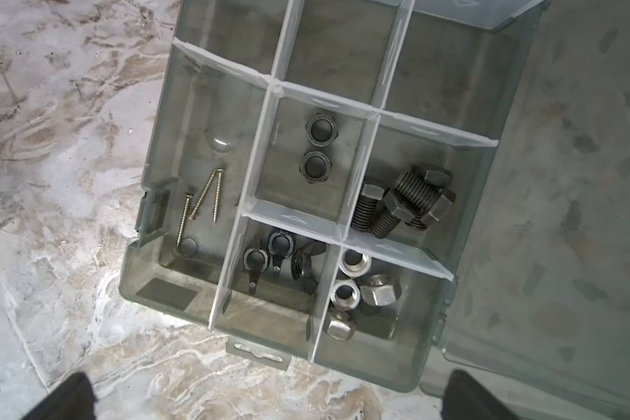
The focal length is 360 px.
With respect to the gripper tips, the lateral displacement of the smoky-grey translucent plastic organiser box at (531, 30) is 147 millimetres right.
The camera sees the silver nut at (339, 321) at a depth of 244 millimetres.
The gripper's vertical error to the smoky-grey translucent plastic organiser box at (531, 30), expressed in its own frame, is 71 millimetres up.
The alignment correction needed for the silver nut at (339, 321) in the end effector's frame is 49 millimetres right and 98 millimetres down.
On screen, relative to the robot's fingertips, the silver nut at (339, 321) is higher.
